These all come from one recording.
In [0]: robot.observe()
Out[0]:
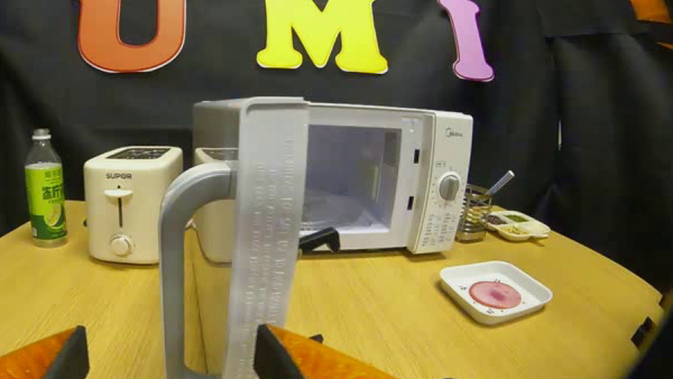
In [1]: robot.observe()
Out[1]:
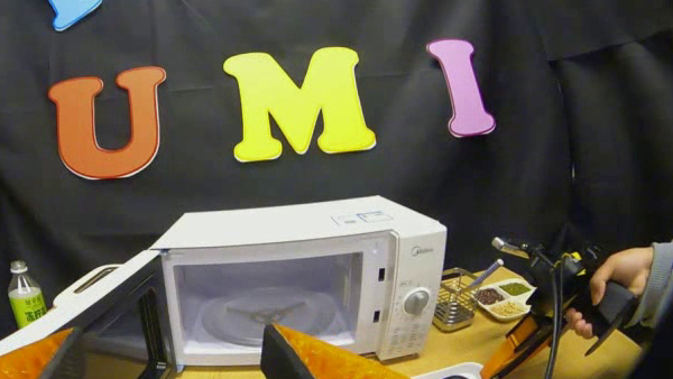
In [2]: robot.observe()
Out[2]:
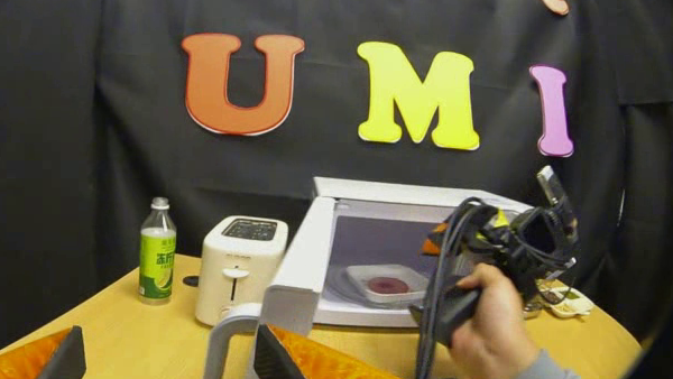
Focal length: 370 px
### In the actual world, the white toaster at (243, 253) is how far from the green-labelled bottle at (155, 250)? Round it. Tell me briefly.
approx 0.16 meters

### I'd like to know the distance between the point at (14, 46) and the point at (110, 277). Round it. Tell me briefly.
The distance is about 0.76 meters.

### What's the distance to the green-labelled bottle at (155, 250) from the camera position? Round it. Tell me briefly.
It's about 0.51 meters away.

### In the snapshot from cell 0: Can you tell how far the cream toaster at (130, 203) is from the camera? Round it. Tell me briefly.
Its depth is about 0.39 meters.

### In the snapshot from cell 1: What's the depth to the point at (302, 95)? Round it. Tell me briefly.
I'd estimate 0.83 meters.

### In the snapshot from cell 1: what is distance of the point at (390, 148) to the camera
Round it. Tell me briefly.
0.87 meters.

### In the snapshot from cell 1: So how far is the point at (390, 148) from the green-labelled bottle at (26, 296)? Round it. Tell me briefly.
About 0.83 meters.

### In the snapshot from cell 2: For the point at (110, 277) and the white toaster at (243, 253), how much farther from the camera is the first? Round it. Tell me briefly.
I'd say 0.36 meters.

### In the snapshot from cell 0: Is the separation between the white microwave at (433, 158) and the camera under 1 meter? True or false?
true

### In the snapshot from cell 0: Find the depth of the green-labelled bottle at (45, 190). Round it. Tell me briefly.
About 0.38 meters.

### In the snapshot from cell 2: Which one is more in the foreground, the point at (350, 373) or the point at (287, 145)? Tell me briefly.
The point at (350, 373), it seems.

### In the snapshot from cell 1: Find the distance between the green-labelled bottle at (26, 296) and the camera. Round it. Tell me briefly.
Roughly 0.38 meters.

